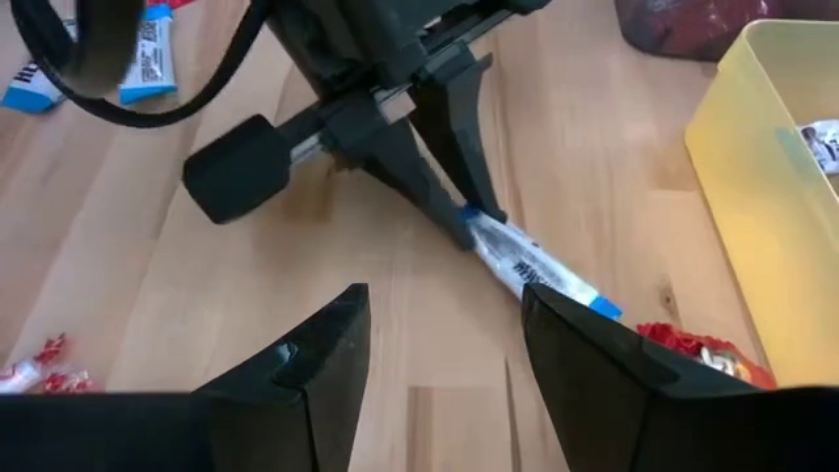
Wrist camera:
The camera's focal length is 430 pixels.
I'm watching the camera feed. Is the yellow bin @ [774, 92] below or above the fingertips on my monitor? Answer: above
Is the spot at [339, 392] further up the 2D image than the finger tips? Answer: no
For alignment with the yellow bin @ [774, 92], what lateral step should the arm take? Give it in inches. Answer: right 5.8
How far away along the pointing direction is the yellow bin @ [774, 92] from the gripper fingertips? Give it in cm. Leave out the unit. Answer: 10.2
